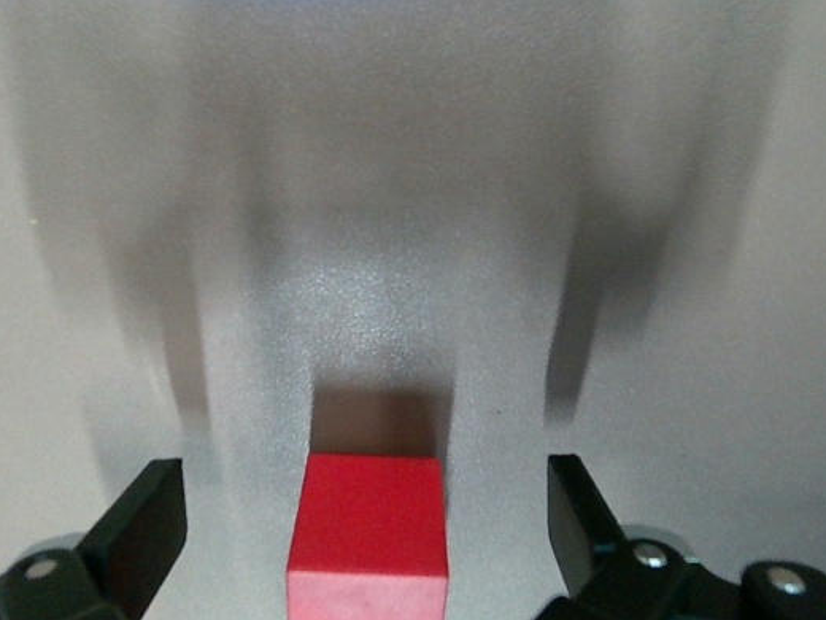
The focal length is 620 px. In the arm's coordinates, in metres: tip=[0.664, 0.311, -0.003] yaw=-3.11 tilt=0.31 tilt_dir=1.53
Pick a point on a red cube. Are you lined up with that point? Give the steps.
Red cube: pixel (366, 561)
Going straight down, the gripper lands at: (366, 466)
Offset right in the picture: about 0.002 m
Offset up in the picture: about 0.003 m
Picture right, in the arm's axes = (cos(yaw), sin(yaw)) = (cos(-3.11), sin(-3.11)) = (-1.000, -0.032)
Picture up, in the arm's axes = (-sin(yaw), cos(yaw)) = (0.032, -1.000)
Move = offset right * picture right + offset up * picture up = 0.002 * (-1.000, -0.032) + 0.003 * (0.032, -1.000) = (-0.002, -0.003) m
New position = tip + move = (0.664, 0.311) + (-0.002, -0.003) = (0.662, 0.308) m
Distance to move = sqrt((-0.002)^2 + (-0.003)^2) = 0.004 m
Lined up (within 0.02 m)? 0.004 < 0.02, so yes
